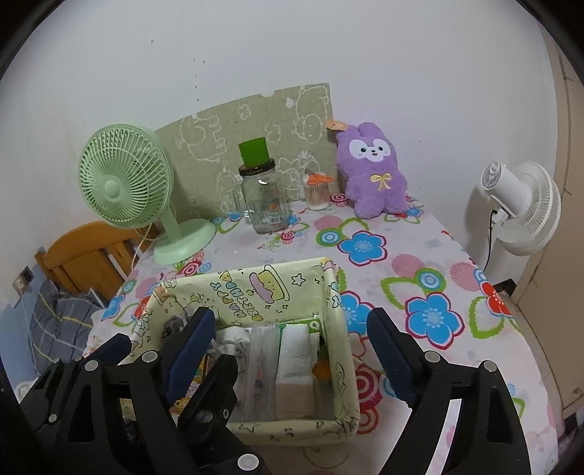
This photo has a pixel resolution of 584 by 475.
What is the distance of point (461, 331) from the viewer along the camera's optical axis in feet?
0.648

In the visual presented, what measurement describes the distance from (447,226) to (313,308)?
0.645m

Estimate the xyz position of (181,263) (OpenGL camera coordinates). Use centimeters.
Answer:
(-23.2, -2.9, -43.9)

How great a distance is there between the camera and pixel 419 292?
0.859ft

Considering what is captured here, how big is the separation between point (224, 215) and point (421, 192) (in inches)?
22.04

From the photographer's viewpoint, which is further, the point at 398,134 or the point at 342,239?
the point at 398,134

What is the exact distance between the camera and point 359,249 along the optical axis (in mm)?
361

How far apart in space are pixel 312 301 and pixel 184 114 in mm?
511

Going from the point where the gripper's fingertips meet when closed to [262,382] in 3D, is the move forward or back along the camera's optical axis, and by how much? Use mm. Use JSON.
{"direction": "forward", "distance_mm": 48}

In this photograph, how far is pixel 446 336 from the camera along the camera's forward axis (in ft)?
0.658

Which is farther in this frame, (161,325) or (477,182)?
(477,182)

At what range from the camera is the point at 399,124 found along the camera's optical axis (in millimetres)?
447

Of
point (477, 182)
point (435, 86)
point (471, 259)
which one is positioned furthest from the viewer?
point (477, 182)

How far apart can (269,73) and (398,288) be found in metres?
0.495

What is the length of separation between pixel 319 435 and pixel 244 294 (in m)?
0.162

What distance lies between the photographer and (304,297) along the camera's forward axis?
0.228m

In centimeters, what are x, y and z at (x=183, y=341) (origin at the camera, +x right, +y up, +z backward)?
(-4.5, -3.8, -8.2)

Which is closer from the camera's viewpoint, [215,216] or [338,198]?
[338,198]

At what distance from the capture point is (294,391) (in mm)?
160

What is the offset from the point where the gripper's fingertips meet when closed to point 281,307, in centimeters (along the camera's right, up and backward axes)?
(-1.1, -2.4, -10.6)

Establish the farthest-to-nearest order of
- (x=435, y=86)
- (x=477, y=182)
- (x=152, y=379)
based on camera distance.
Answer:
(x=477, y=182) → (x=435, y=86) → (x=152, y=379)

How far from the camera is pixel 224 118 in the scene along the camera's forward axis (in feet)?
1.457

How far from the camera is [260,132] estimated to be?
469mm

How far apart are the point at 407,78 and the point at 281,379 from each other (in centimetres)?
63.7

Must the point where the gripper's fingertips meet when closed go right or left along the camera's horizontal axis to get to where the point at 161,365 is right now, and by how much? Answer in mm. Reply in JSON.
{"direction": "left", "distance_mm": 50}

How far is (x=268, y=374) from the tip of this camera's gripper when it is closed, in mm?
93

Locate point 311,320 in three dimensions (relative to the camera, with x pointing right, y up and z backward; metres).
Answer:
(0.023, -0.076, -0.236)
